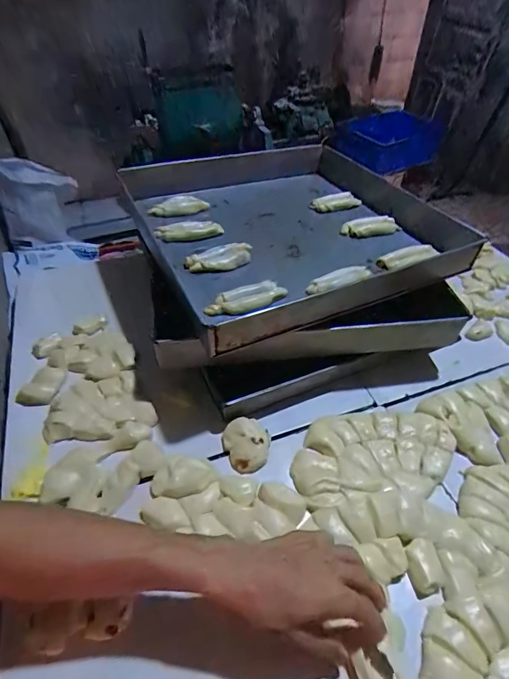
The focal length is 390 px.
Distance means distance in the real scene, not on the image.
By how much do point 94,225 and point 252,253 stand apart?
1.626m

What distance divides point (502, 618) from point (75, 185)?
1.955 m

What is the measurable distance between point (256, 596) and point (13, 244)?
191.7 cm

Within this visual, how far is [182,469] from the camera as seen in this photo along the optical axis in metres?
0.465

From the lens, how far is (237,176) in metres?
0.800

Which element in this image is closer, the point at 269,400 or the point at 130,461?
the point at 130,461

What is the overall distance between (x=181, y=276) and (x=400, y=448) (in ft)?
1.302

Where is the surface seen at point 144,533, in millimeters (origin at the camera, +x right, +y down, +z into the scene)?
(-93, 165, 328)

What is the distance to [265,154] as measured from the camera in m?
0.809

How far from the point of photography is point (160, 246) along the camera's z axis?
0.639 meters

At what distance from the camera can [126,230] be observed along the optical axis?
209.7 cm

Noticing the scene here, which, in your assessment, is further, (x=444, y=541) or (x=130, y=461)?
(x=130, y=461)

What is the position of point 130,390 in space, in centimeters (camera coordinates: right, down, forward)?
(-17.9, 7.4, 55.7)

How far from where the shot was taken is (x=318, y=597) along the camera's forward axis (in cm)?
31.1

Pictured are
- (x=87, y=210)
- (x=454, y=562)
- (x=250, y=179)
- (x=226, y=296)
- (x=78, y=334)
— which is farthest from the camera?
(x=87, y=210)

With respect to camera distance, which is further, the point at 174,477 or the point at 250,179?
the point at 250,179

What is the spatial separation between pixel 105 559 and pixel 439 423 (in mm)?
438

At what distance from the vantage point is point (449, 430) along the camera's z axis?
20.47 inches

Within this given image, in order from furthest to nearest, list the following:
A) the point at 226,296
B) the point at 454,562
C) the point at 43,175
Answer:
the point at 43,175, the point at 226,296, the point at 454,562

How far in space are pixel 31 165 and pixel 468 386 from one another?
187.9 centimetres

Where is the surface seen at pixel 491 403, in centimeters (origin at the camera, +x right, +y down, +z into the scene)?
(34.1, 9.2, 55.4)

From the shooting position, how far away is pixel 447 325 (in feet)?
1.788

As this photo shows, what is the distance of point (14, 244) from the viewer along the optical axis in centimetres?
174.8
